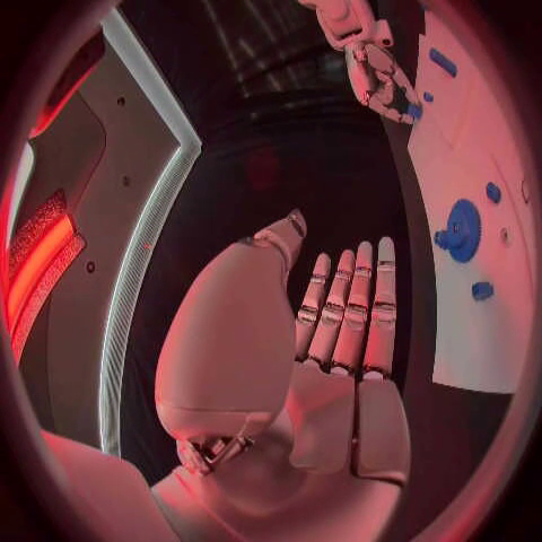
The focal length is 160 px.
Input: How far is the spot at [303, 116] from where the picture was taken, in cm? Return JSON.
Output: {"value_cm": 103.4}
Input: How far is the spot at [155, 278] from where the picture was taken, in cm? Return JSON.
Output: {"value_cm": 89.2}
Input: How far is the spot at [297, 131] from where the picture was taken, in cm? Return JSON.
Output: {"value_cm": 96.8}
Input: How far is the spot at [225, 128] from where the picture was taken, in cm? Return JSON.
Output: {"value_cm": 126.5}
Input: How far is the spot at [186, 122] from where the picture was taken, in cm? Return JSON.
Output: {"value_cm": 110.5}
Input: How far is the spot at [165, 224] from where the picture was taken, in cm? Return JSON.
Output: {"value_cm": 107.4}
